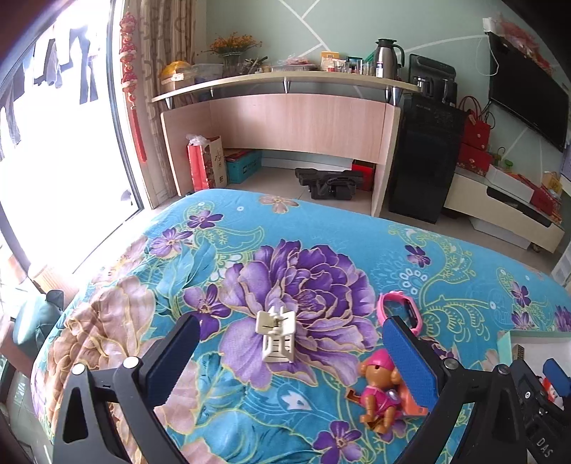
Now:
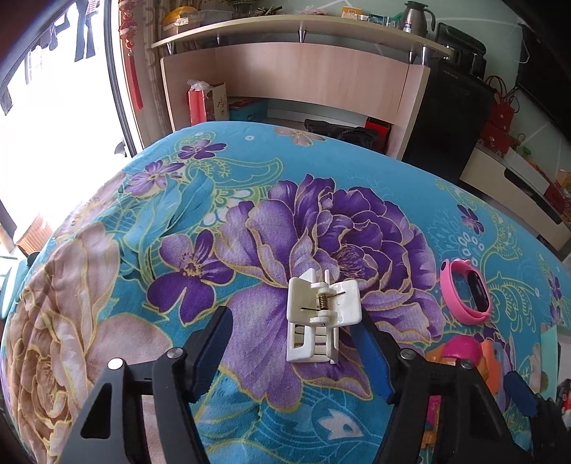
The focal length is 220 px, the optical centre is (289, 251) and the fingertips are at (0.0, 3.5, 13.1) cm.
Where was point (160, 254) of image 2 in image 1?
[183, 299]
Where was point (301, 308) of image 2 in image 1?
[264, 326]
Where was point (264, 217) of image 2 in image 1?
[250, 274]
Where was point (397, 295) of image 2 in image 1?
[338, 320]
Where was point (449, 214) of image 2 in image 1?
[394, 255]
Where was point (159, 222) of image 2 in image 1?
[180, 278]
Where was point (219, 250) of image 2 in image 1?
[221, 297]
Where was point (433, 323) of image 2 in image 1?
[367, 338]
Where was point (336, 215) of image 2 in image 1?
[299, 269]
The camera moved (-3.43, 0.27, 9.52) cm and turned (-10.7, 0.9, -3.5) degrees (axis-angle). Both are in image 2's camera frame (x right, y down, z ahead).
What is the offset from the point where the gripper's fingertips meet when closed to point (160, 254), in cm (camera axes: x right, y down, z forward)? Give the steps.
Same point in image 1: (183, 299)
Lens distortion: large, but it has little effect on this depth
With the camera's turn undone = (183, 299) rotated by (10.7, -0.9, 3.5) degrees = (179, 251)
Shift in x = 179 - 160 = 19 px
Pixels from centre = 179 - 289 = -110 px
Depth = (focal length * move right - pixels from centre * move ahead) / shift = (220 * (-3.43) - (-110) * 9.52) / 19 = (-754.6 - (-1047.2)) / 19 = 292.6 / 19 = 15.4 cm
Right of the camera: about -10.4 cm
Down from the camera: about 0.2 cm
Offset = (right, down, depth) - fingertips = (-10.4, 0.2, 15.4) - (0.0, 3.5, 13.1) = (-10.4, -3.3, 2.3) cm
Is that point where the fingertips would close? no
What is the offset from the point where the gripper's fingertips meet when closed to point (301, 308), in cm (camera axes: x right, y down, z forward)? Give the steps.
Same point in image 1: (264, 326)
Lens distortion: too large to triangulate
Estimated depth: about 9.8 cm
Right of the camera = (x - centre x) * depth / focal length = (301 - 289) * 9.8 / 220 = 0.5 cm
Down from the camera = (y - centre y) * depth / focal length = (308 - 251) * 9.8 / 220 = 2.5 cm
Offset = (right, down, depth) - fingertips = (0.5, 2.5, 9.8) - (0.0, 3.5, 13.1) = (0.5, -1.0, -3.3) cm
Is that point where the fingertips would close? maybe
